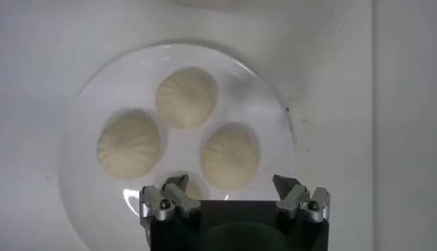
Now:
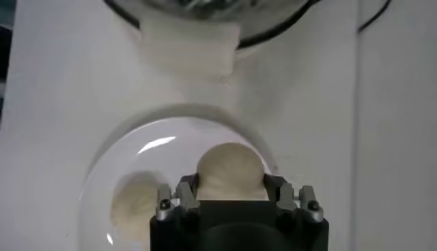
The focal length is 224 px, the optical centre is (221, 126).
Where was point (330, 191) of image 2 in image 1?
[379, 130]
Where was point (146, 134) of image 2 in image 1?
[136, 60]
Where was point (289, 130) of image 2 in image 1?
[320, 53]
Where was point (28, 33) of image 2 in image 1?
out of view
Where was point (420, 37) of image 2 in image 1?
out of view
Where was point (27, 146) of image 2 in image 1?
out of view
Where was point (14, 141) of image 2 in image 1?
out of view
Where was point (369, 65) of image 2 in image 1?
out of view
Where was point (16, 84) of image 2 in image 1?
out of view
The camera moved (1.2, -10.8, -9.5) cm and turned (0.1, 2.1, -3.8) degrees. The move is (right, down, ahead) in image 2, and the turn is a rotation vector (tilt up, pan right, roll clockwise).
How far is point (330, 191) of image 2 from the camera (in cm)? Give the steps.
Match in image 1: (379, 130)
Lens distortion: small
Without the rotation = (379, 130) rotated by (-0.1, -2.1, 3.8) degrees = (366, 140)
Disparity in y = 140 - 191 = -51 px
Pixels from centre = 140 - 126 = 14 px
Depth = (focal length * move down - pixels from centre * move ahead) / disparity = (224 * (-10.8) - 14 * (-9.5)) / (-51) = (-2419.2 - (-133)) / (-51) = -2286.2 / (-51) = 44.8 cm
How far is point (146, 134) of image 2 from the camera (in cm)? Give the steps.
Match in image 1: (136, 60)
Lens distortion: small
Without the rotation = (136, 60) rotated by (-0.1, -2.1, 3.8) degrees = (131, 54)
Disparity in y = 54 - 134 = -80 px
Pixels from centre = 54 - 126 = -72 px
Depth = (focal length * move down - pixels from centre * move ahead) / disparity = (224 * (-10.8) - (-72) * (-9.5)) / (-80) = (-2419.2 - 684) / (-80) = -3103.2 / (-80) = 38.8 cm
